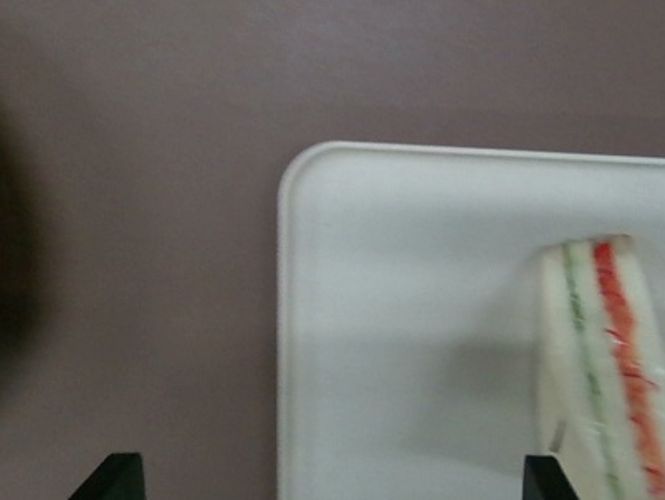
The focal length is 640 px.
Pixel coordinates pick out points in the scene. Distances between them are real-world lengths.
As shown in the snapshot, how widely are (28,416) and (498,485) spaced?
30.1cm

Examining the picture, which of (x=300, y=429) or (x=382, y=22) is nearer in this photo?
(x=382, y=22)

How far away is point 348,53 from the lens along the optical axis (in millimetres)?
343

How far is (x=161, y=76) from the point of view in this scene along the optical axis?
0.36 m

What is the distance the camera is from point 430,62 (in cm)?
33.7

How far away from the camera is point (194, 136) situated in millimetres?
368

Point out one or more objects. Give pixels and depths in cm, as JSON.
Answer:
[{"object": "tray", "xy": [399, 348], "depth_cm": 37.3}]

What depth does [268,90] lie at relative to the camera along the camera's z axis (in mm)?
355

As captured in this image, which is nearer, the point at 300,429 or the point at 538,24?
the point at 538,24

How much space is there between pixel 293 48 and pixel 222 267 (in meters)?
0.13

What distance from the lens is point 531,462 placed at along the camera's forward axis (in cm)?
13.8

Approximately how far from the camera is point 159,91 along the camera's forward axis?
0.37 meters

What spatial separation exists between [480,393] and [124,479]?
0.878 ft

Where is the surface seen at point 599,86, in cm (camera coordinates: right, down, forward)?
(13.9, -8.5, 32.4)

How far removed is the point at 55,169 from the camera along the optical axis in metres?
0.39

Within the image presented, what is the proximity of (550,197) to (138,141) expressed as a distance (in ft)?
0.76

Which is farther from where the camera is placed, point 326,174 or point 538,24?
point 326,174

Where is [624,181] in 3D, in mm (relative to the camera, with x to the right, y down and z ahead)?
(156, -37, 331)
